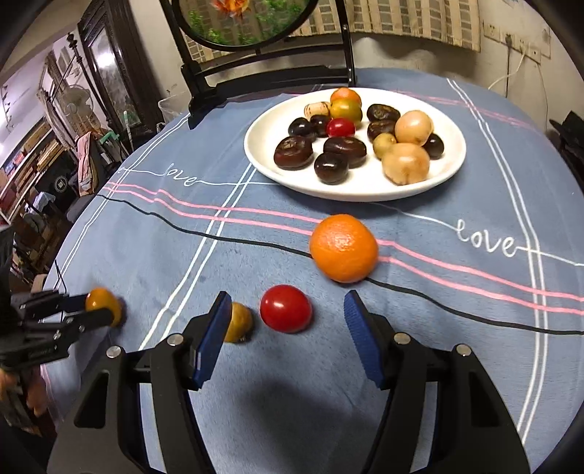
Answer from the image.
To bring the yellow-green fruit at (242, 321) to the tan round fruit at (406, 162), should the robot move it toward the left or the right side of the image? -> Right.
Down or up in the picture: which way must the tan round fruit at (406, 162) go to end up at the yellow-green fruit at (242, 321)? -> Down.
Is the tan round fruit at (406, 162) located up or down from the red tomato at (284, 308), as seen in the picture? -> Up.
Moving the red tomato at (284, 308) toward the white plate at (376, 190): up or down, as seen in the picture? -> Up.
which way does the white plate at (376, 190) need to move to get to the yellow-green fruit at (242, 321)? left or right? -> Left.
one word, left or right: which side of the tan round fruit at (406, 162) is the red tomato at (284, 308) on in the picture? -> Left.
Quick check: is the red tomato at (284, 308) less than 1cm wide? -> No.
